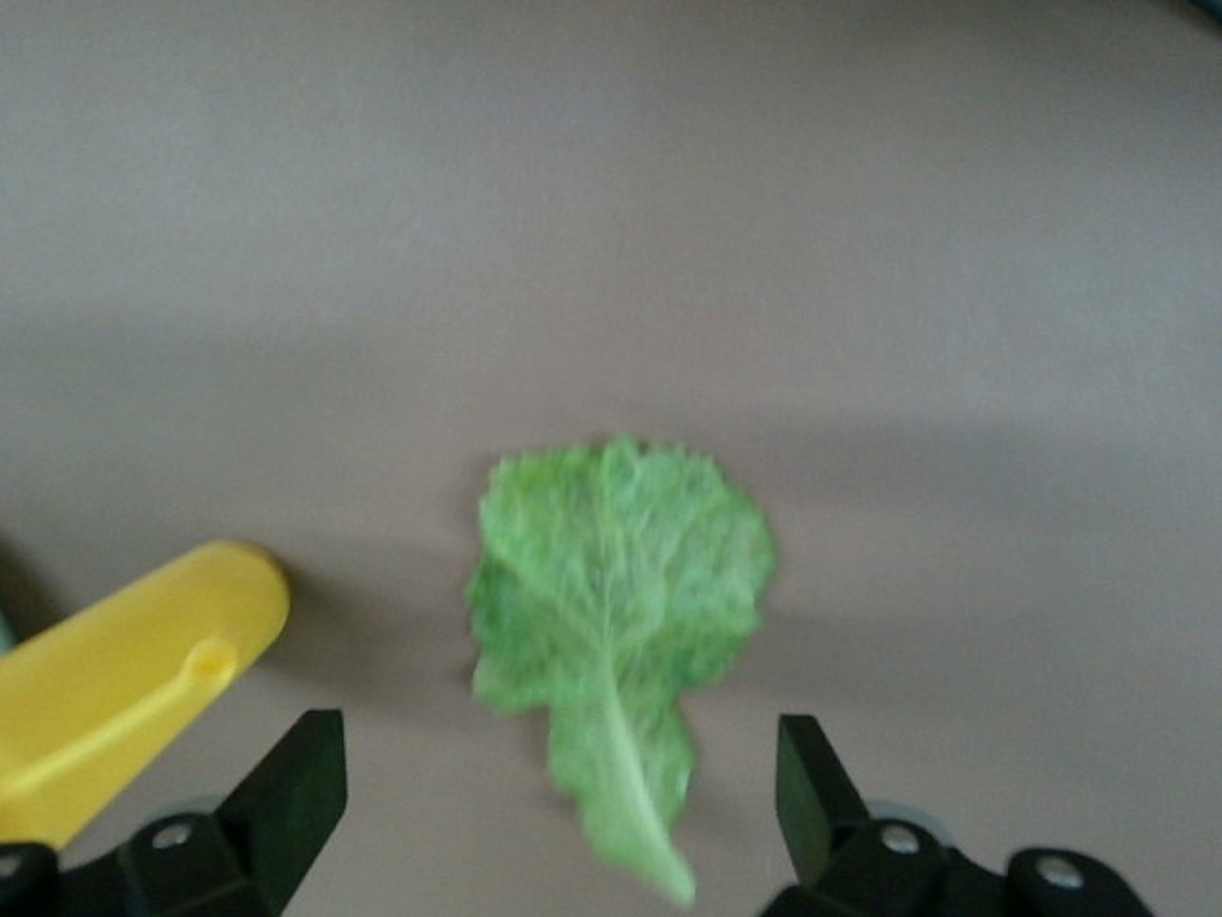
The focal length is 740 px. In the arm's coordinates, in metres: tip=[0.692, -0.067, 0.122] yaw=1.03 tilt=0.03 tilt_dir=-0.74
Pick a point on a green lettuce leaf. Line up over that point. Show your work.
Green lettuce leaf: pixel (625, 564)
Where the gripper would land: (585, 581)
Gap right in the image ~ 0.014 m
Gap up in the image ~ 0.005 m
Image right, in the arm's axes = (cos(yaw), sin(yaw)) = (cos(1.03), sin(1.03)) = (0.515, 0.857)
Image up, in the arm's axes = (-sin(yaw), cos(yaw)) = (-0.857, 0.515)
Move = gap right * image right + gap up * image up = 0.014 * (0.515, 0.857) + 0.005 * (-0.857, 0.515) = (0.003, 0.015) m
Goal = tip + move = (0.692, -0.067) + (0.003, 0.015) = (0.695, -0.052) m
Length of the move = sqrt(0.003**2 + 0.015**2) = 0.015 m
Lined up already (within 0.02 m)? 0.015 < 0.02, so yes
